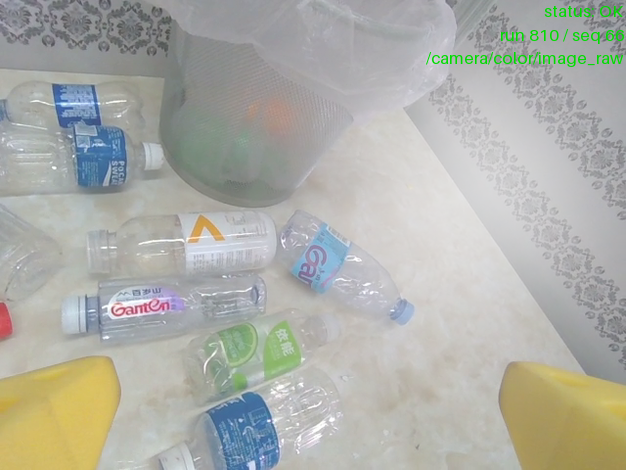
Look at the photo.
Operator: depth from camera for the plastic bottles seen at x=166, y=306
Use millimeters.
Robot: 342 millimeters.
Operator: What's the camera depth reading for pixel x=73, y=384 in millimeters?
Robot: 77 millimeters.
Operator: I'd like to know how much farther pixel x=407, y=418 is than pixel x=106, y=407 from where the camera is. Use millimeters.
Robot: 360 millimeters.
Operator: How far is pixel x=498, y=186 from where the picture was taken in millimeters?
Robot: 742 millimeters.
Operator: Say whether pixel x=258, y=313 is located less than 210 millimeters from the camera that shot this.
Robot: No.
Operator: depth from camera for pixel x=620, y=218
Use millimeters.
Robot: 600 millimeters.
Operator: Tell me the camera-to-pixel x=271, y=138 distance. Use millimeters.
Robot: 400 millimeters.
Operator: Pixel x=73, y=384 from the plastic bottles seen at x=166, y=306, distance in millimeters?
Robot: 278 millimeters.
